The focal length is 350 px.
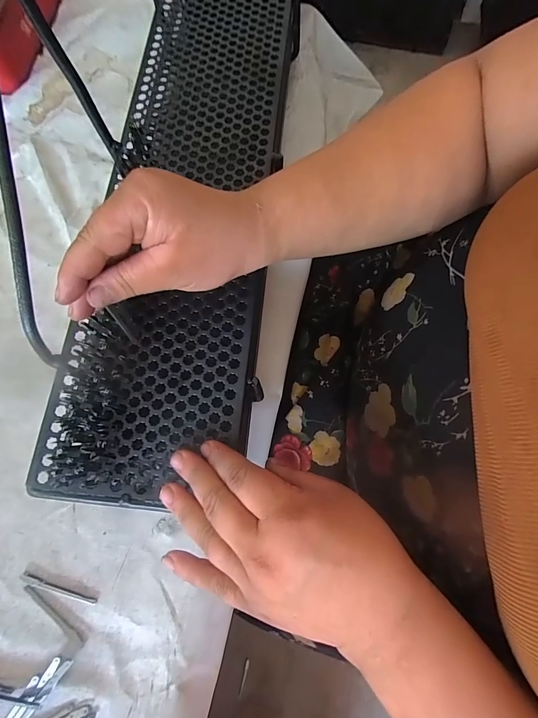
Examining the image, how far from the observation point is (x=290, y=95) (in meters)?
0.437

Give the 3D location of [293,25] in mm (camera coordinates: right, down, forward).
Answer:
(30, -376, 411)

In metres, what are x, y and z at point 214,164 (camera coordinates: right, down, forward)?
(-0.047, -0.174, 0.325)

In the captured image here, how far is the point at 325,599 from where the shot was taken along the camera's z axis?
17.6cm

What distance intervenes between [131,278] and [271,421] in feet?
0.618

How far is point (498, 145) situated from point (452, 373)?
163 millimetres

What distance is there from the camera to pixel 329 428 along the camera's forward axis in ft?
1.093

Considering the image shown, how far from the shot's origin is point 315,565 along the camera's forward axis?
173mm

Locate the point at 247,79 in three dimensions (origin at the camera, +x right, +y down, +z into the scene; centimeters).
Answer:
(-1.9, -27.1, 35.2)

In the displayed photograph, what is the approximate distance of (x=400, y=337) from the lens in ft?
0.922

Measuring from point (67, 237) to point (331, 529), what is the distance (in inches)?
15.17

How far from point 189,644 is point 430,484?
0.226 m

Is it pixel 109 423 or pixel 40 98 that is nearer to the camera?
pixel 109 423

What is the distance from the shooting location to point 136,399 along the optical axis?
0.868 ft

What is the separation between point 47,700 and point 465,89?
540 mm

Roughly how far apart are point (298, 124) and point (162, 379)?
0.354 m

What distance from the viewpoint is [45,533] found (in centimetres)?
30.2

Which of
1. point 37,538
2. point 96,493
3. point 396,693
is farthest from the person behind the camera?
point 37,538

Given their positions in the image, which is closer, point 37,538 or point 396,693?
point 396,693

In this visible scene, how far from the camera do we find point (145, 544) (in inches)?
11.72

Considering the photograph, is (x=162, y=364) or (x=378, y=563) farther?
(x=162, y=364)

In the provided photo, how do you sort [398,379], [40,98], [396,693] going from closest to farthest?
1. [396,693]
2. [398,379]
3. [40,98]

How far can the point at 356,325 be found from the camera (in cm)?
37.6
